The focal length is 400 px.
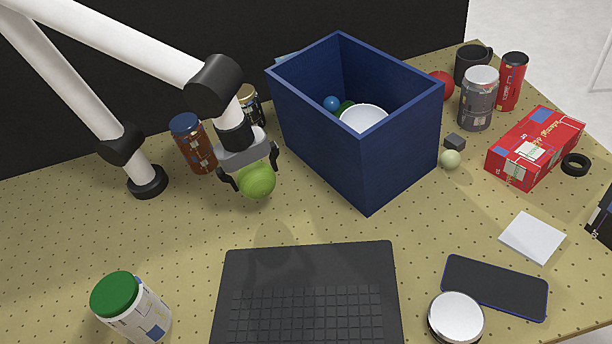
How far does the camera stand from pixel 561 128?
79.5 centimetres

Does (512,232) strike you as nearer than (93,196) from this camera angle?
Yes

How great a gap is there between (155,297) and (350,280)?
338mm

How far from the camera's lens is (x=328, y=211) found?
0.833 m

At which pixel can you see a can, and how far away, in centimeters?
[511,80], 86.9 centimeters

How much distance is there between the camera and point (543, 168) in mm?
757

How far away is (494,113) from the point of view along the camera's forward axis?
0.941m

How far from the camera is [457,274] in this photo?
0.688 m

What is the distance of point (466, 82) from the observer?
83.8cm

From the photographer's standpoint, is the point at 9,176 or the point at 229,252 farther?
the point at 9,176

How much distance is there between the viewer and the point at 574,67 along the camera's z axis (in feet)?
7.684

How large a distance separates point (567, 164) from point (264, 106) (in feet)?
2.390

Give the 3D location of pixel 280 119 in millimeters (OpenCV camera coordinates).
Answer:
(-59, -121, 913)

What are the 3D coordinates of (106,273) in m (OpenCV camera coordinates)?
(-0.413, 0.210, 0.825)

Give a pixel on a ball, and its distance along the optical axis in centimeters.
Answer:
(331,104), 90.6 centimeters

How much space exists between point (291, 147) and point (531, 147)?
509 mm

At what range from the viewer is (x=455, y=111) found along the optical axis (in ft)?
3.175

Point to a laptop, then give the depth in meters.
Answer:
(309,295), 0.703 meters

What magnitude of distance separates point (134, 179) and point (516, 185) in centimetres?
81.8

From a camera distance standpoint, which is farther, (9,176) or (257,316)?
(9,176)
